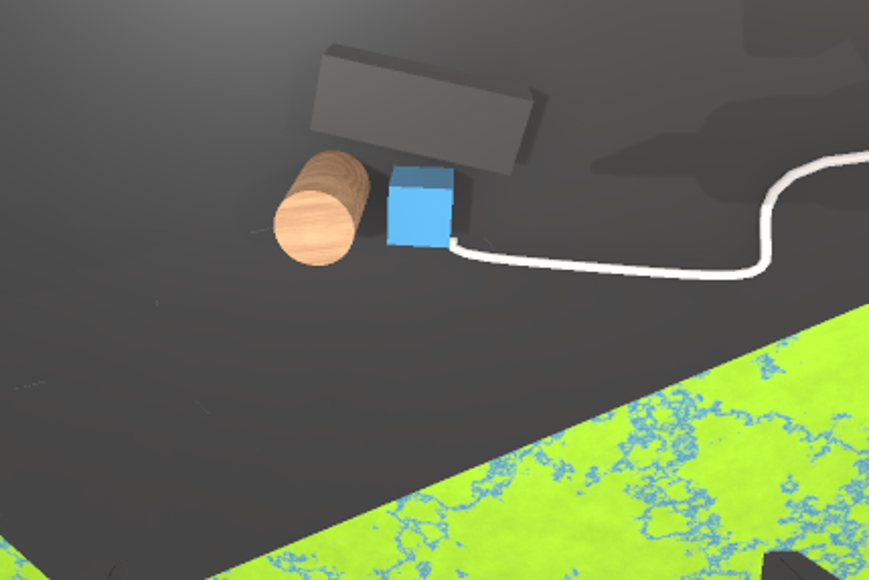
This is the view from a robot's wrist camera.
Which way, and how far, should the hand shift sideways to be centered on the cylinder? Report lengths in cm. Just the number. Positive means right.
-2.5
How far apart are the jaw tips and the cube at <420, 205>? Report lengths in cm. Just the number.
29.3
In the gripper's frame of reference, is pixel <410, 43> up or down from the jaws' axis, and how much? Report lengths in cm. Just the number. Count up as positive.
8.7
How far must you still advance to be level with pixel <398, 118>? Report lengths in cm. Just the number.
28.3
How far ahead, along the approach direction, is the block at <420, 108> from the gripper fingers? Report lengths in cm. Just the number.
28.1
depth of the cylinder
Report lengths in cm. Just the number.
34.6
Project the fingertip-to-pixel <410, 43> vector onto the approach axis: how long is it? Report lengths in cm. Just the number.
30.7
